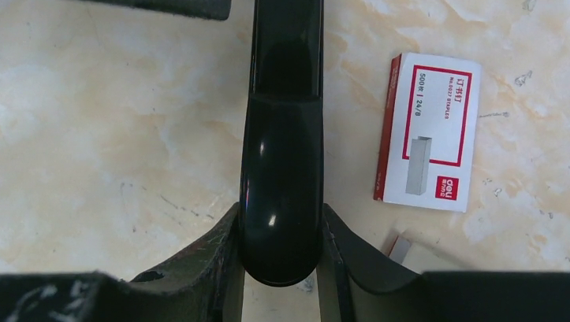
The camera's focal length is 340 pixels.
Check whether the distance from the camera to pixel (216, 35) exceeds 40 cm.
no
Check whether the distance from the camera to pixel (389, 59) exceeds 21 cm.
no
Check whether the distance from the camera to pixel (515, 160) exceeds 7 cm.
yes
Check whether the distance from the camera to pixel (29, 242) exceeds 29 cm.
no
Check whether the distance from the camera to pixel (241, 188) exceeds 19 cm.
no
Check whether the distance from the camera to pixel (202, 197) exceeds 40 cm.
no
